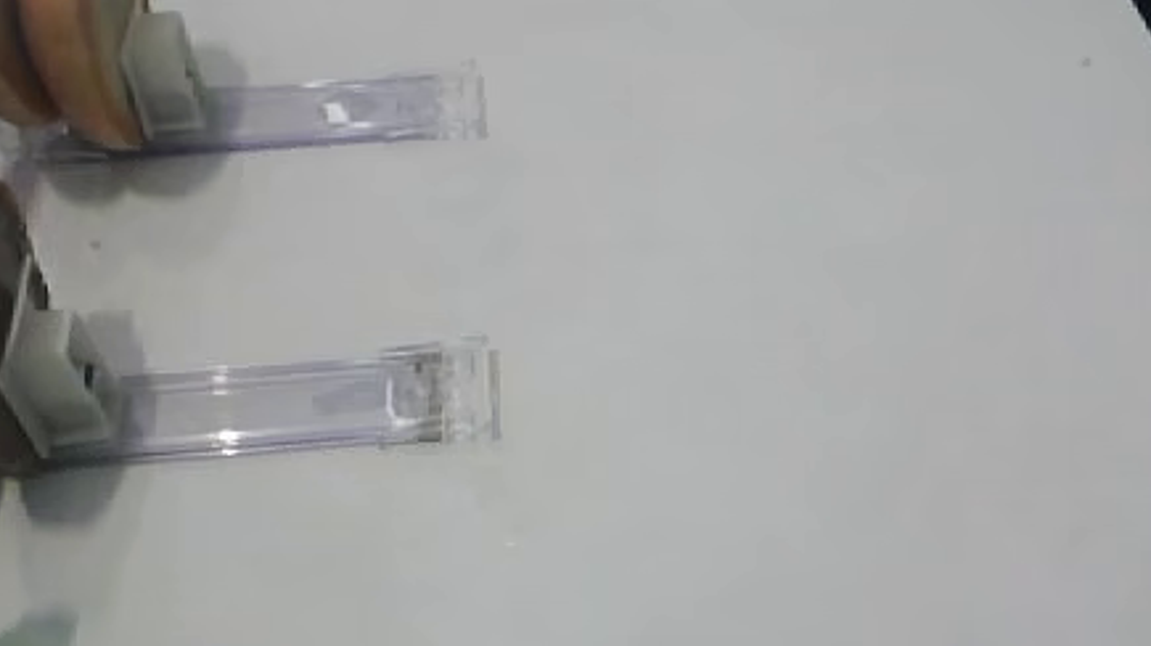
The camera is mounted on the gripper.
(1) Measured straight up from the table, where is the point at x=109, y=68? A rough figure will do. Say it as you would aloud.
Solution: forty-eight millimetres
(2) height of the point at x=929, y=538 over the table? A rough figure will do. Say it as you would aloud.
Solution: zero millimetres
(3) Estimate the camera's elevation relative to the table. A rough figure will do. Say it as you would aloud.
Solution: three hundred seventeen millimetres
